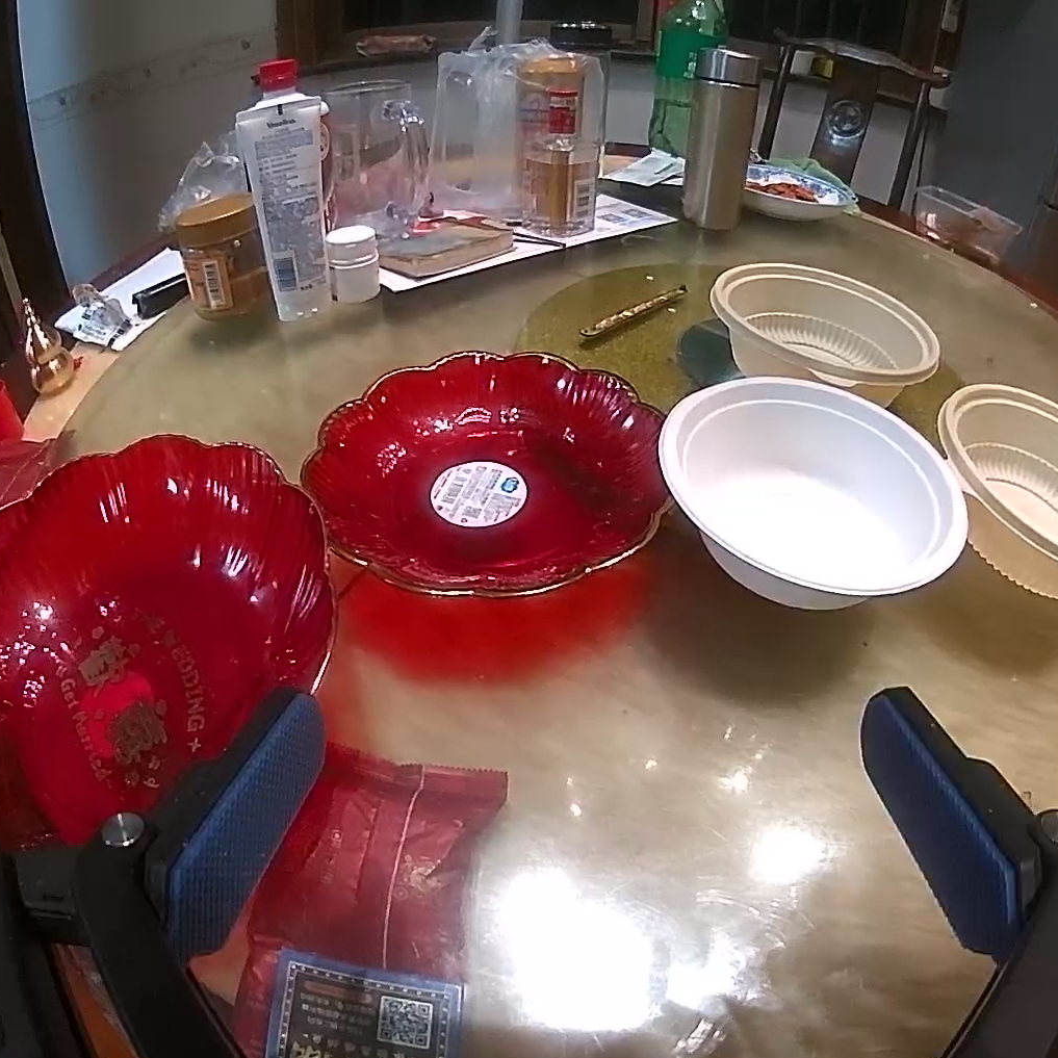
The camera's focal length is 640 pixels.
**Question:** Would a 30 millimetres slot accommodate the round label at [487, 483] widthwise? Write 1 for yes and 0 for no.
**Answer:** 0

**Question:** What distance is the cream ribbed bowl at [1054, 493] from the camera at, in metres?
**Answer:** Measured from the camera, the cream ribbed bowl at [1054, 493] is 0.308 metres away.

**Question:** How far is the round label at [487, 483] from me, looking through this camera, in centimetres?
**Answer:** The depth of the round label at [487, 483] is 28.7 centimetres.

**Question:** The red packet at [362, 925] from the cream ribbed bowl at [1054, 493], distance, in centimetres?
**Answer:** A straight line from the red packet at [362, 925] to the cream ribbed bowl at [1054, 493] would be 39.9 centimetres long.

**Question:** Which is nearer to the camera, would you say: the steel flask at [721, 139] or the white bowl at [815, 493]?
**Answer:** Of the two, the steel flask at [721, 139] and the white bowl at [815, 493], the one nearest the camera is the white bowl.

